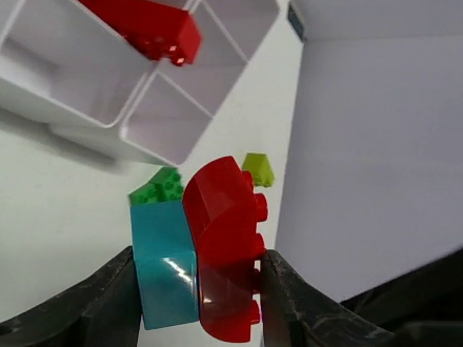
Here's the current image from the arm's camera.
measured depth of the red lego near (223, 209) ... 5.0 inches
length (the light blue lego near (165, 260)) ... 1.7 inches
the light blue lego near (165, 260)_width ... 0.7 inches
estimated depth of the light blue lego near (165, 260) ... 5.0 inches
